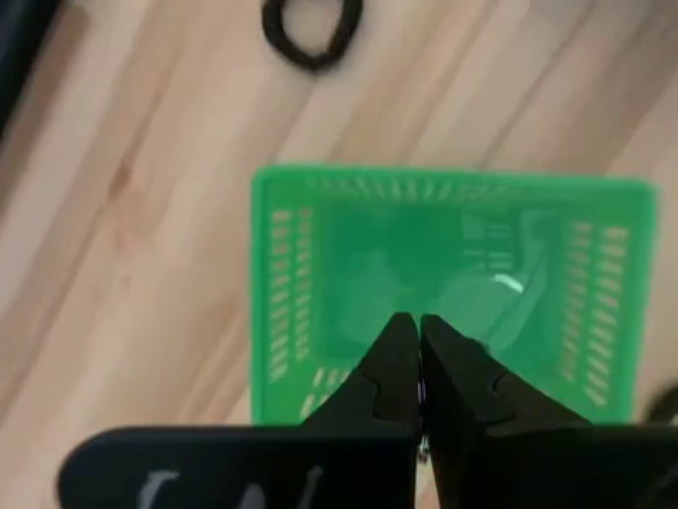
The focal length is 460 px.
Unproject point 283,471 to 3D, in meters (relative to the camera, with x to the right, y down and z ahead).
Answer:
(-0.004, 0.016, 0.034)

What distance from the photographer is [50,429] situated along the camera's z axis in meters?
0.270

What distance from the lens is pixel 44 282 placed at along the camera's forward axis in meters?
0.257

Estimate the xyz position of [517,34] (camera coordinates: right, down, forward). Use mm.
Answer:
(82, -101, 203)

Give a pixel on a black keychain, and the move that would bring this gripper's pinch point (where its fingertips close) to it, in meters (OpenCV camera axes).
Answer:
(312, 30), offset (-0.031, -0.125, 0.108)

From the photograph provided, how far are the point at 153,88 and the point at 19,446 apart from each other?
0.217 meters

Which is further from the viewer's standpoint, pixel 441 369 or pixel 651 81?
pixel 651 81

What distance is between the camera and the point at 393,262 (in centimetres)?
22.3

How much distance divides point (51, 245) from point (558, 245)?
26.0 cm

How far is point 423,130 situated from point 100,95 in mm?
160

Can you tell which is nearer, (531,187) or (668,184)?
(531,187)

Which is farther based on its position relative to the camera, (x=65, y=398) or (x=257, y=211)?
(x=65, y=398)

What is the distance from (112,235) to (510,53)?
217 mm

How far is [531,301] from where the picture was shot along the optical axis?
21.7cm

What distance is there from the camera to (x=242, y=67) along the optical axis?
22.4 centimetres

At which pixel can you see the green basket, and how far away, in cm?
(291, 269), 20.9 cm

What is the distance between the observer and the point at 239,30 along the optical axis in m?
0.222

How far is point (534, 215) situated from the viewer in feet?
0.698

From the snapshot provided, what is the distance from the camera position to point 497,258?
8.52 inches
